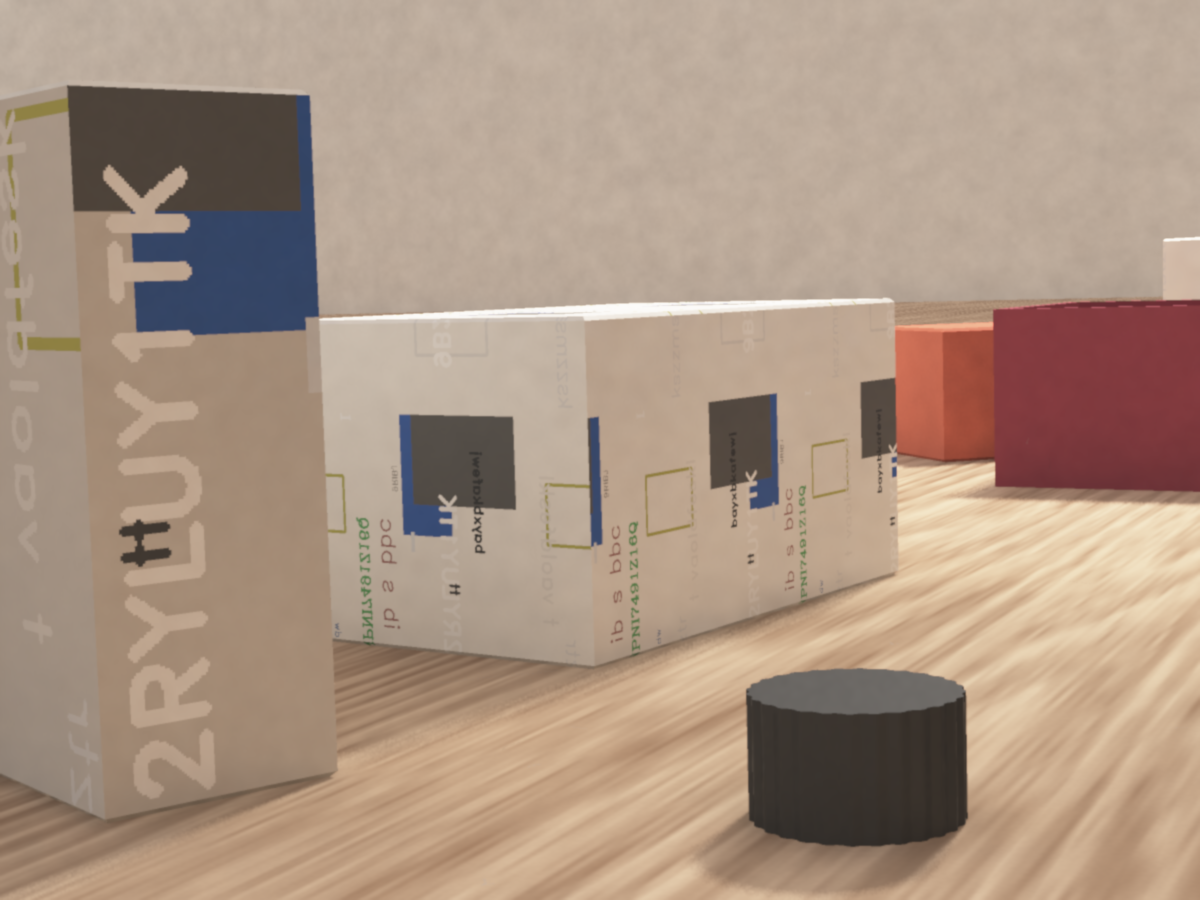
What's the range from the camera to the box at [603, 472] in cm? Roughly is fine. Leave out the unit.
35

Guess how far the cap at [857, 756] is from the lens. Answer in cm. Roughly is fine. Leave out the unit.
24

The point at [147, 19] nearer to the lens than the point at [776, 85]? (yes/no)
No.

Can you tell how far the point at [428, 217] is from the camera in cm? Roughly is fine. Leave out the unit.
463

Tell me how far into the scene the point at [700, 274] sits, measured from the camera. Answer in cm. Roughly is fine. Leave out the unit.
434

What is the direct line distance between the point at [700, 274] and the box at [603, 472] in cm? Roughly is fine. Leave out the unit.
401

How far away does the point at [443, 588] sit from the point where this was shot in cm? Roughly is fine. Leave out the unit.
37

